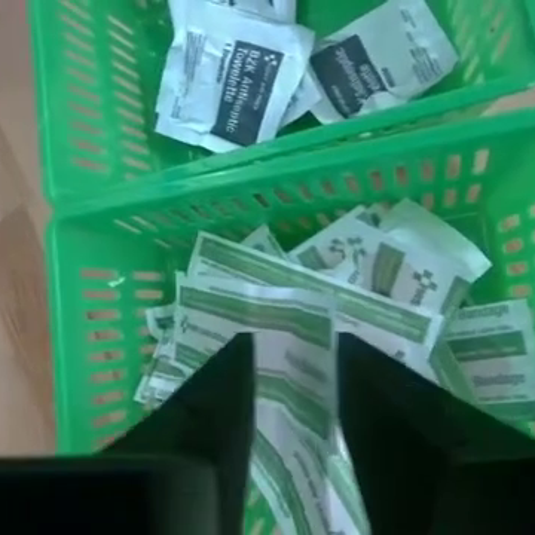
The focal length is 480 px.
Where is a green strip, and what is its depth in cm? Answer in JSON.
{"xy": [494, 347], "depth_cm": 13.6}
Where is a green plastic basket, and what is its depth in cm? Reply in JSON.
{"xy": [101, 37], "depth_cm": 19.2}
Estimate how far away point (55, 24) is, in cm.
17.1
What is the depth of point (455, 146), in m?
0.121
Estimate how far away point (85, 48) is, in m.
0.183
